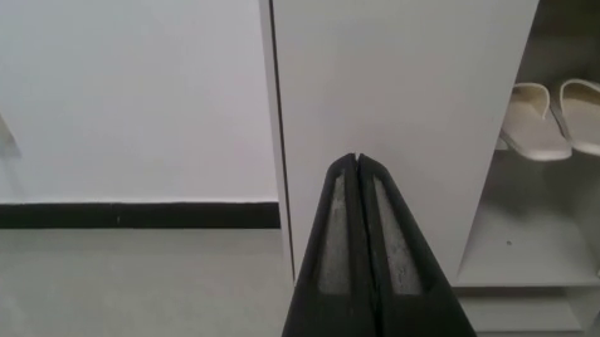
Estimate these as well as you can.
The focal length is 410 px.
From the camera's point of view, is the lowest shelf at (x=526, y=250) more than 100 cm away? No
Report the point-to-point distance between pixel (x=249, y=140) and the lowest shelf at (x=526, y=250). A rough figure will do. About 58 cm
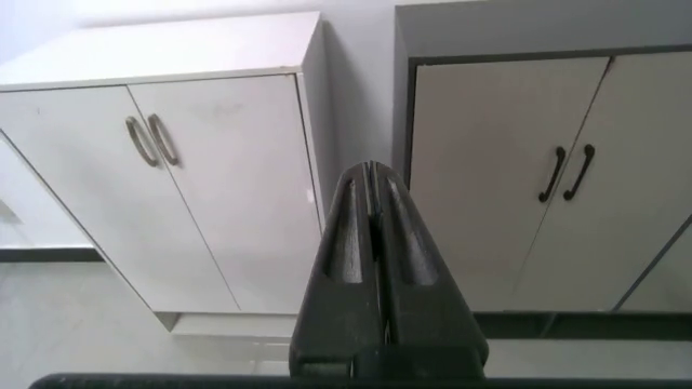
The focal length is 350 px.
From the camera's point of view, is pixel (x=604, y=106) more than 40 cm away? Yes
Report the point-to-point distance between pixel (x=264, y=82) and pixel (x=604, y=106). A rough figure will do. About 58 cm
